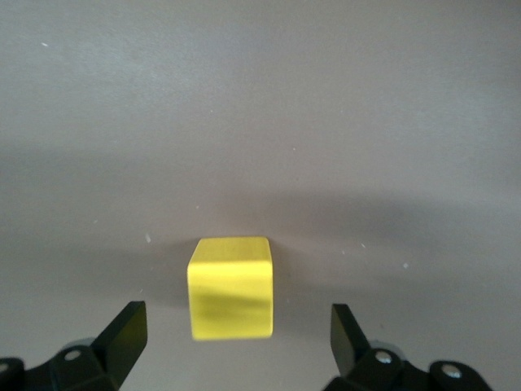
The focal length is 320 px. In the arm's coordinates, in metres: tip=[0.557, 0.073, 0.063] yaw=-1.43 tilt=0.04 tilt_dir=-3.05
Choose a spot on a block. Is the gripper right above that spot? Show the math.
Block: at (229, 287)
Going straight down, the gripper lands at: (243, 294)
Gap right in the image ≈ -0.008 m
Gap up in the image ≈ 0.004 m
Image right, in the arm's axes = (cos(yaw), sin(yaw)) = (cos(-1.43), sin(-1.43)) = (0.140, -0.990)
Image up, in the arm's axes = (-sin(yaw), cos(yaw)) = (0.990, 0.140)
Move = gap right · image right + gap up · image up = -0.008 · (0.140, -0.990) + 0.004 · (0.990, 0.140) = (0.003, 0.008) m
New position = tip + move = (0.557, 0.073) + (0.003, 0.008) = (0.560, 0.081) m
Length of the move = √(0.003² + 0.008²) = 0.009 m
Lined up (within 0.02 m)? 0.009 < 0.02, so yes
